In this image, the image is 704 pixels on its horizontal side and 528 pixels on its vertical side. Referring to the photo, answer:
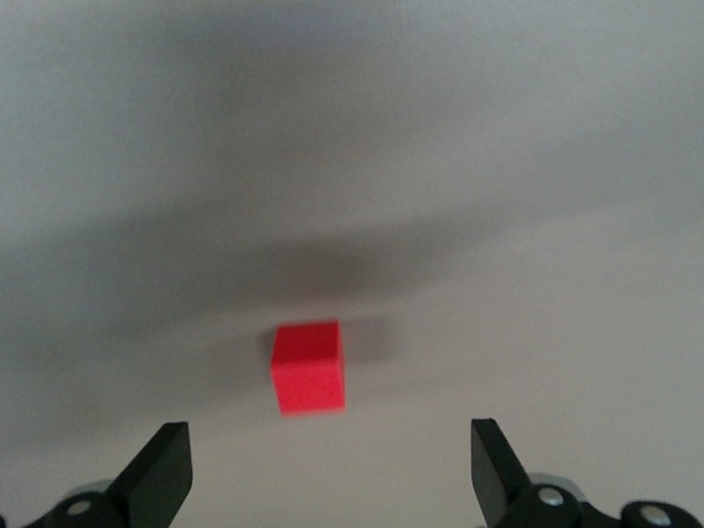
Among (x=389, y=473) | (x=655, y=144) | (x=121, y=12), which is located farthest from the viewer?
(x=389, y=473)

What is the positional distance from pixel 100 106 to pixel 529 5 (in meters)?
0.184

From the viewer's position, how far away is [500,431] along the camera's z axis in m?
0.139

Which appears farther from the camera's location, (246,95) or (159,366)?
(159,366)

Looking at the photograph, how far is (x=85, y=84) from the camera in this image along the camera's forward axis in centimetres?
20.0

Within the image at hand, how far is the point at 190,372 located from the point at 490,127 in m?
0.212

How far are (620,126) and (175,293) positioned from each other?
0.762 ft

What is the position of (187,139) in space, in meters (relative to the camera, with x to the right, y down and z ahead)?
(-0.073, -0.055, 0.212)

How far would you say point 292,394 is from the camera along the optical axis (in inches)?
9.65

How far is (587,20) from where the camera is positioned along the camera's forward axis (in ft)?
0.618

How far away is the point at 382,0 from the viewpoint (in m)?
0.185

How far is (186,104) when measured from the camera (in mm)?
204

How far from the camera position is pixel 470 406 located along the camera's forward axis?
0.297m

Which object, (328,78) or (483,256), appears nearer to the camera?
(328,78)

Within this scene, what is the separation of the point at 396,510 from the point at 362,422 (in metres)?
0.095

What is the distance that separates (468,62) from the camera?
7.74 inches

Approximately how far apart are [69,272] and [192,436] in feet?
0.425

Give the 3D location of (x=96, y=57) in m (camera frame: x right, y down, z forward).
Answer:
(-0.105, -0.085, 0.195)

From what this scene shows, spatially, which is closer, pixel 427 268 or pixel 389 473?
pixel 427 268

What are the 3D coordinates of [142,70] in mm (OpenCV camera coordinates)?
(-87, -80, 198)

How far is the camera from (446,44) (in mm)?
193

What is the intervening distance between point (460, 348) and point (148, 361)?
0.589 ft

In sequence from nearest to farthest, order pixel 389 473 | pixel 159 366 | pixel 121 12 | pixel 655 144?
pixel 121 12
pixel 655 144
pixel 159 366
pixel 389 473
